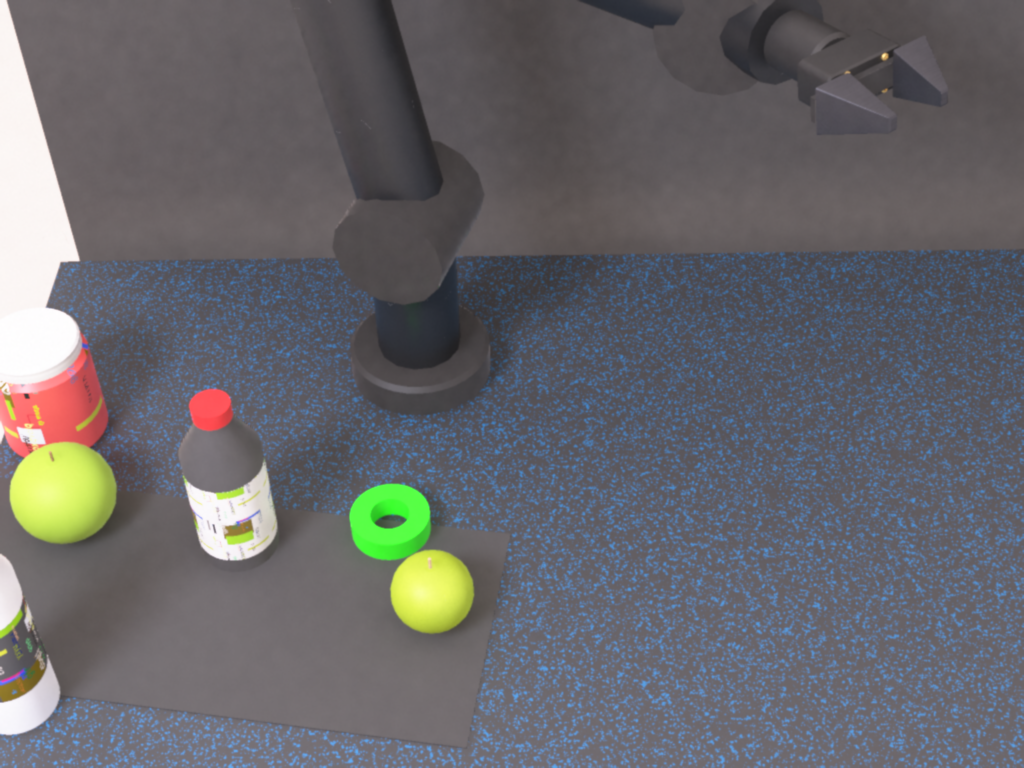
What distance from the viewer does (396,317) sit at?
50.69 inches

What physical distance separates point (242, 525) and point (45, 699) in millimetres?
191

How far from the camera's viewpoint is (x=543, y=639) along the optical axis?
3.811 feet

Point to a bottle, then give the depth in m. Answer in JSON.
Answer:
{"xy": [228, 485], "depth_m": 1.141}

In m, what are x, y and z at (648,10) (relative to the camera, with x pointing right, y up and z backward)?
(0.102, 0.280, -1.136)

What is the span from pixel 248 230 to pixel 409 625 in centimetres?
57.4

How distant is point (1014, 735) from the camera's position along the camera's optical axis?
1095 mm

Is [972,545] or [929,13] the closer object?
[972,545]

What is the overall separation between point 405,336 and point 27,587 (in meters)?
0.37

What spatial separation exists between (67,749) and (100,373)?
39.5 cm

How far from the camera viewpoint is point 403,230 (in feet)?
3.92

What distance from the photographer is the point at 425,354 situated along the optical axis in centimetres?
131.5

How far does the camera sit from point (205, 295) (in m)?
1.45

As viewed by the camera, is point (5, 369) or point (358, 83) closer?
point (358, 83)

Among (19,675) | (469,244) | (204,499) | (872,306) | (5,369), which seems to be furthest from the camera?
(469,244)

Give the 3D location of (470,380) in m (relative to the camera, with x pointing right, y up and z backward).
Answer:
(-0.036, 0.003, -1.327)

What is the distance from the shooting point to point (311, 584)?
3.940 ft

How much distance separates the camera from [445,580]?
113.2 cm
